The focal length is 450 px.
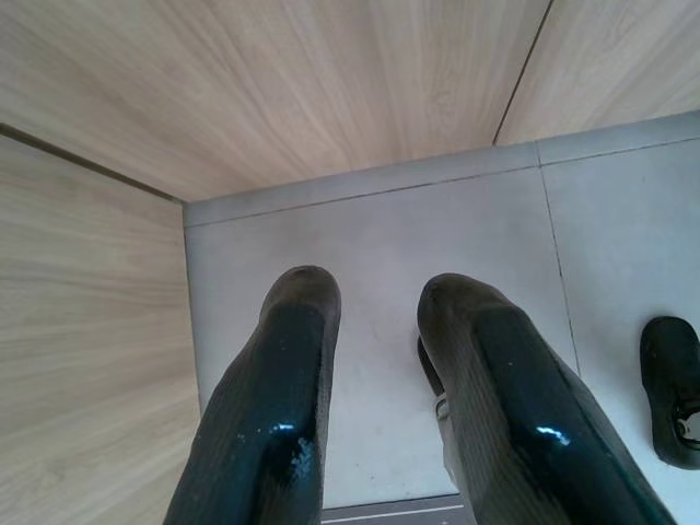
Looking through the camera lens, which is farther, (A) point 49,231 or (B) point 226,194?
(B) point 226,194

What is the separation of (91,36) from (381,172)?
1.476 ft

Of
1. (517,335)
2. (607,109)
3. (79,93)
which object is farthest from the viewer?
(607,109)

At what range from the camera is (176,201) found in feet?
2.247

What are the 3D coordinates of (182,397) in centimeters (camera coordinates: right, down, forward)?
(-24.9, 19.8, 63.7)

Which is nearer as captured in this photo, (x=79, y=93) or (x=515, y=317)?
(x=515, y=317)

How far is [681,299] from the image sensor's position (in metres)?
0.602

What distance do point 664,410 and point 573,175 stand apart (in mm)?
343

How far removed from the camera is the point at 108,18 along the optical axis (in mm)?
274

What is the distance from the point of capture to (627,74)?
1.490 ft

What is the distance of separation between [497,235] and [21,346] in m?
0.585

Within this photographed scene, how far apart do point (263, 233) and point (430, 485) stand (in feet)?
1.488

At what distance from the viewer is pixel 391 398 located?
65.4 cm

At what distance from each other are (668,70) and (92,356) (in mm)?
682

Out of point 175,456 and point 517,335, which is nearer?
point 517,335

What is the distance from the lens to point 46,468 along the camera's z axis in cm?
40.8

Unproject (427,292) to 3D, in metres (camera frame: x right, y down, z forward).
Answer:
(0.016, 0.007, 0.098)

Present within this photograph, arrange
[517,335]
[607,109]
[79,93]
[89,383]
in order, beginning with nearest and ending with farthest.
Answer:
[517,335] → [79,93] → [89,383] → [607,109]

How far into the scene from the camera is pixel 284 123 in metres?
0.464

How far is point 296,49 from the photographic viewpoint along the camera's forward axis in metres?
0.335

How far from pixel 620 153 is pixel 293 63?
1.698ft

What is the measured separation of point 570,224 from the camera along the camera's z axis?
2.094 feet

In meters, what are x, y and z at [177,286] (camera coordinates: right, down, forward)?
(-0.265, 0.038, 0.663)
